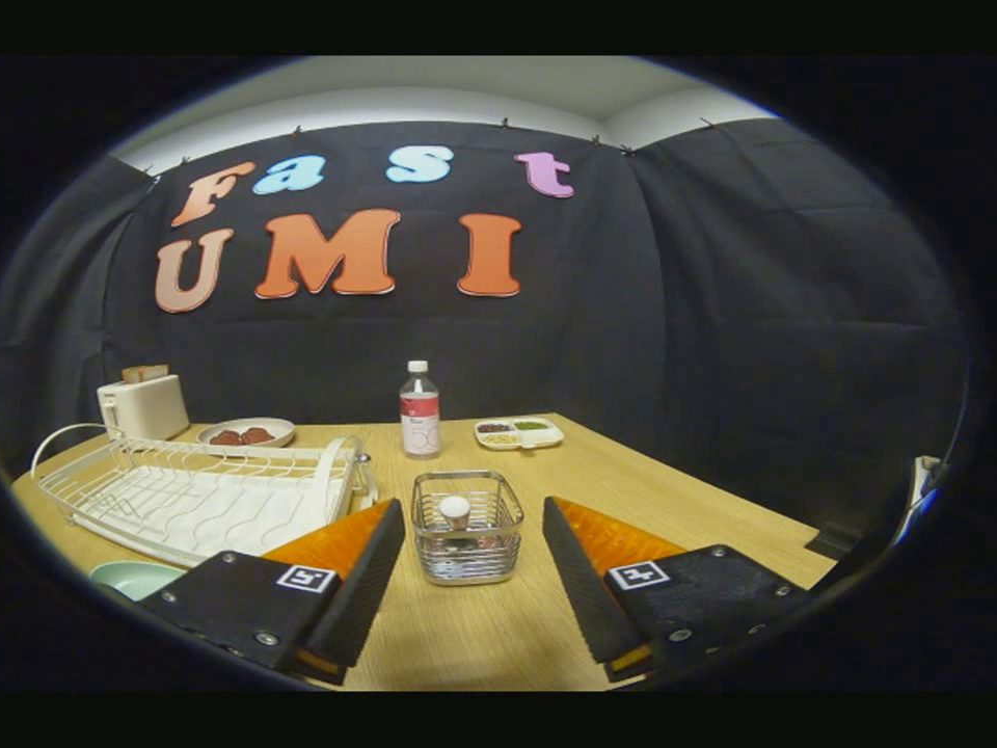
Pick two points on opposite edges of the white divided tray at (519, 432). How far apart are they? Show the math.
Actual span ≈ 16.4 cm
Opposite edges: (475, 433), (563, 433)
Span in pixels = 563 − 475 = 88 px
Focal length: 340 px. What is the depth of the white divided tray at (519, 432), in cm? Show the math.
Depth = focal length × actual span ÷ span in pixels = 340 × 16.4 ÷ 88 = 63.4 cm
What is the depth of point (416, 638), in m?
0.164
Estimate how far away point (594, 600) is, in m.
0.073
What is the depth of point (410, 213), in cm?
70.3
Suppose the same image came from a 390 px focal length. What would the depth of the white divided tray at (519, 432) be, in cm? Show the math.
Depth = focal length × actual span ÷ span in pixels = 390 × 16.4 ÷ 88 = 72.7 cm
